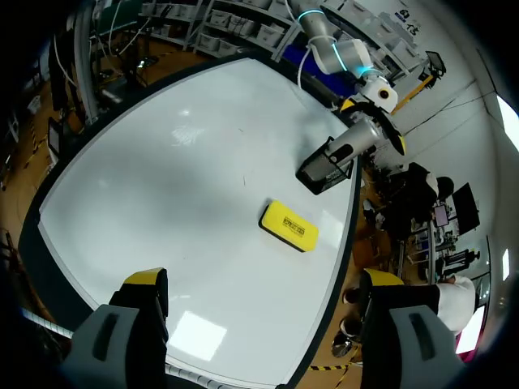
Question: Say how far the eraser at (x=289, y=226) is from the probe at (x=356, y=143). Answer in meters. Roughly is fine. Digits only.
Answer: 0.19

Question: How broad is the eraser at (x=289, y=226)? Answer in meters. Roughly is fine. Digits only.
Answer: 0.05

